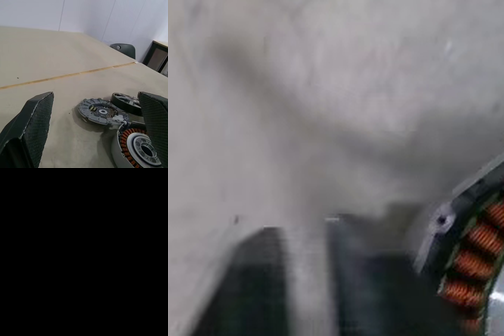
Input: In this picture, how far from the camera is the surface at <229, 38>?
Output: about 152 millimetres
Input: What distance separates the surface at <320, 3> from the surface at <186, 254>?
Output: about 74 millimetres
Input: Which is more close to camera, the surface at <186, 254> or the surface at <383, 270>?
Output: the surface at <383, 270>
Input: What's the as-the-crow-flies distance from the surface at <229, 38> to the surface at <315, 180>?
Output: about 46 millimetres
